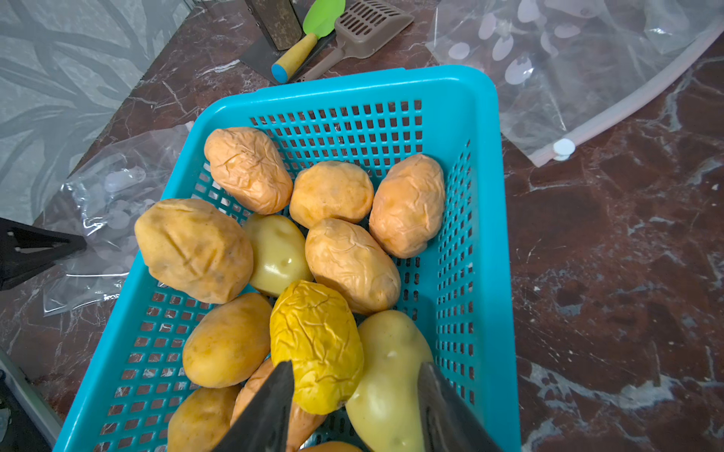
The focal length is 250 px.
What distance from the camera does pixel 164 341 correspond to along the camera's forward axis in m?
0.22

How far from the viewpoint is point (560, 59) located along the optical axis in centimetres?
25.5

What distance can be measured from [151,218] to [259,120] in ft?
0.42

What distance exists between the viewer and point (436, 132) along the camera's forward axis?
217mm

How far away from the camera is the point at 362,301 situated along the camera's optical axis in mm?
199

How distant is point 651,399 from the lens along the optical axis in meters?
0.17

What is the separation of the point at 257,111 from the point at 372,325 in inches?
8.25

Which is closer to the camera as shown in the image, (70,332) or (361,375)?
(361,375)

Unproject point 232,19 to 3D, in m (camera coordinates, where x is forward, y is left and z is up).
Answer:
(0.525, 0.250, 0.404)

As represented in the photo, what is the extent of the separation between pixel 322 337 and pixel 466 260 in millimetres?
100

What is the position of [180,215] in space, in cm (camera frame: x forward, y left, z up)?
(18.1, 12.3, 0.8)

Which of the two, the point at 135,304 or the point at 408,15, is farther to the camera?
the point at 408,15

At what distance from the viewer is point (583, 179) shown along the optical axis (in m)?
0.23

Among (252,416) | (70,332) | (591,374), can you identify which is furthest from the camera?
(70,332)

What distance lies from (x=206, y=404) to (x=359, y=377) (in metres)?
0.13

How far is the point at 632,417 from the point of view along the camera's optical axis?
0.17 meters

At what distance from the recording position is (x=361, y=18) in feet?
1.22
